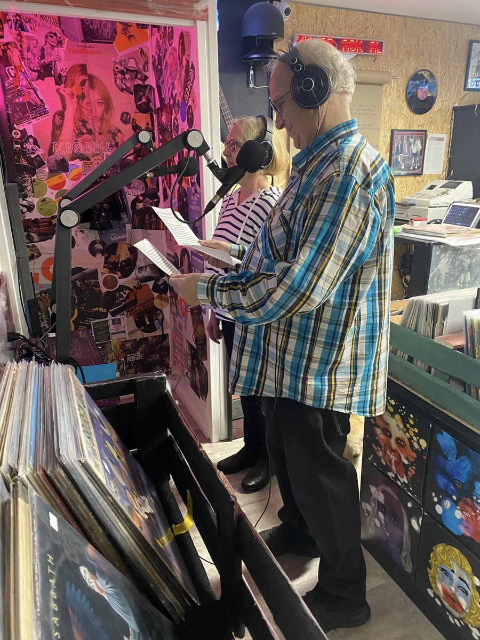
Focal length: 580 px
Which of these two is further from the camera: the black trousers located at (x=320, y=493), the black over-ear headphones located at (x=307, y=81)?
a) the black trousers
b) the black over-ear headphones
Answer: a) the black trousers
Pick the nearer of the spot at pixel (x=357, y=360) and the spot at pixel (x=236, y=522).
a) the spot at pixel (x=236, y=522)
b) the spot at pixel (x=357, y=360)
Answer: a) the spot at pixel (x=236, y=522)
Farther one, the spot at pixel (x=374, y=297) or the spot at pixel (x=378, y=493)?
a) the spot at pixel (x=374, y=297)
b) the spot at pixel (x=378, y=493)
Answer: b) the spot at pixel (x=378, y=493)
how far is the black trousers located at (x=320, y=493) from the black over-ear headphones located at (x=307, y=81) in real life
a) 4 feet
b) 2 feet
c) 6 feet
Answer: a) 4 feet
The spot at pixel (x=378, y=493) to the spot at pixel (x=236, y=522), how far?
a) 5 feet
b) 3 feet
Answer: b) 3 feet
